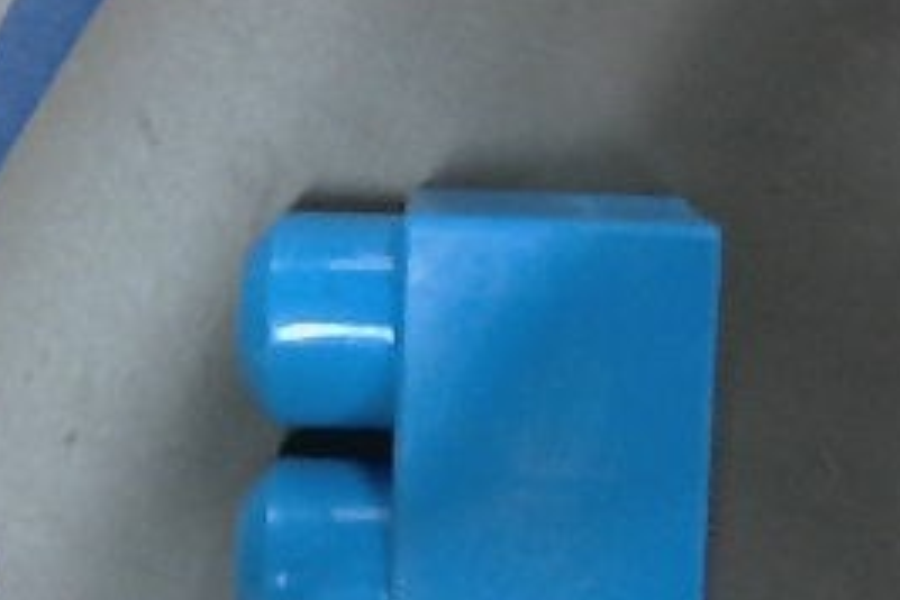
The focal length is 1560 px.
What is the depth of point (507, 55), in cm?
20.9
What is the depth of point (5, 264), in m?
0.213
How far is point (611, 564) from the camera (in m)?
0.185
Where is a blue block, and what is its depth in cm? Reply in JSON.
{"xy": [500, 578], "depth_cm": 18.6}
